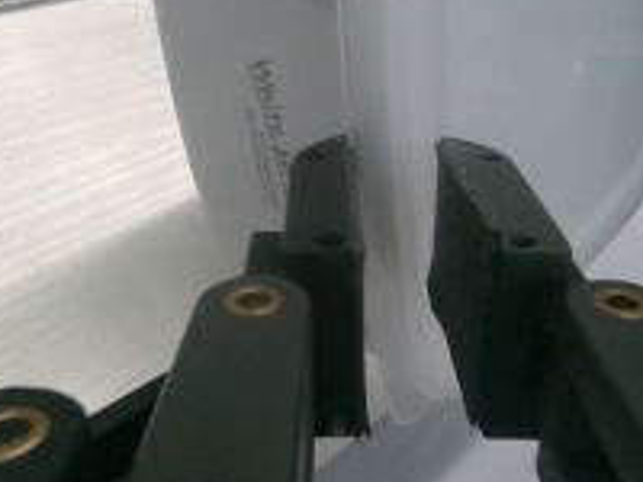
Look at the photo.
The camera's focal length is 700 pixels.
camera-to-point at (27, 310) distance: 0.370 meters
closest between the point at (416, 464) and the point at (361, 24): the point at (361, 24)
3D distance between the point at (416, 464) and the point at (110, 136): 0.280 meters
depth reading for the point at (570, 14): 0.166 meters
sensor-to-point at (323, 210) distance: 0.092 meters
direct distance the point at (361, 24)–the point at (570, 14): 0.079 meters
